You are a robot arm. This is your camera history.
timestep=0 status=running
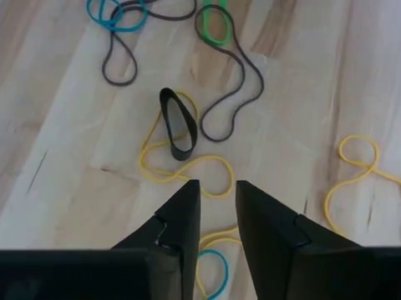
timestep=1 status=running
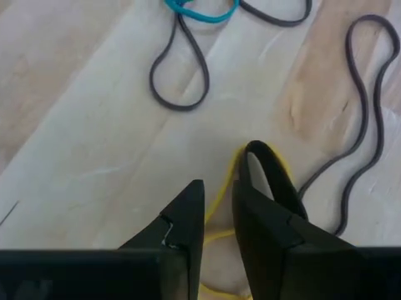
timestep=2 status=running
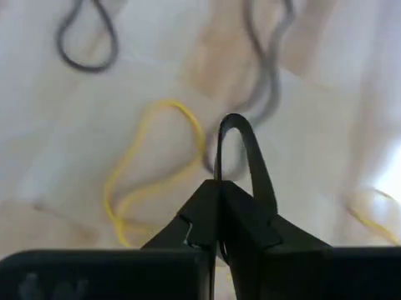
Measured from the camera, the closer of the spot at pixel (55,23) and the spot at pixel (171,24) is the spot at pixel (55,23).
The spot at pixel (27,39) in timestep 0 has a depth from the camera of 22.8 cm.
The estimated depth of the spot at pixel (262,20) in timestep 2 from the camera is 18.8 cm.
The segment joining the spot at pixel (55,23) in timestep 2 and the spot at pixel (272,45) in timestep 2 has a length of 13.5 cm.
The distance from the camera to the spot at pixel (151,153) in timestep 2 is 14.6 cm.
